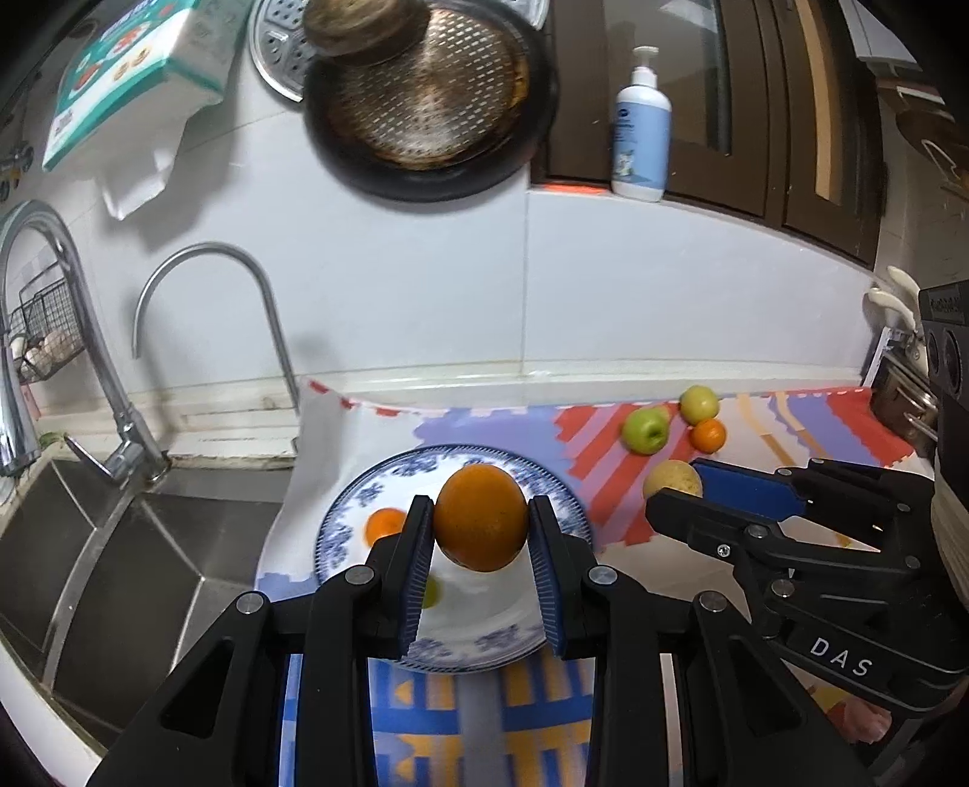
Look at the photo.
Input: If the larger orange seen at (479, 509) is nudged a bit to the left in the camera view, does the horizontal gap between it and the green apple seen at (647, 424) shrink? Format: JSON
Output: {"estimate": "no"}
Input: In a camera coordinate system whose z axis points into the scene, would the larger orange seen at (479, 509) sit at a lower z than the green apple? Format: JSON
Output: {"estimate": "yes"}
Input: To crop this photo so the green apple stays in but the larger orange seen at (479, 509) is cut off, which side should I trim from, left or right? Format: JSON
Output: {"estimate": "left"}
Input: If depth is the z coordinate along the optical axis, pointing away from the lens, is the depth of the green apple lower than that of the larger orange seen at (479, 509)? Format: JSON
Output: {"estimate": "no"}
